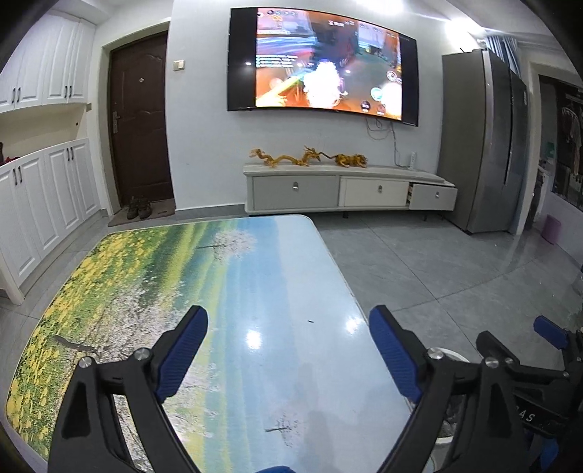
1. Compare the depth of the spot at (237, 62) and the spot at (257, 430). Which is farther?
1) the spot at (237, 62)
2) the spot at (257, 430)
1
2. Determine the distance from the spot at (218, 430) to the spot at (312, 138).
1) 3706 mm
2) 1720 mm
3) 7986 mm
2
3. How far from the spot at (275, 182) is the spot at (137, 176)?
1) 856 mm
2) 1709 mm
2
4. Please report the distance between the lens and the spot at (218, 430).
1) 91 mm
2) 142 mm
2
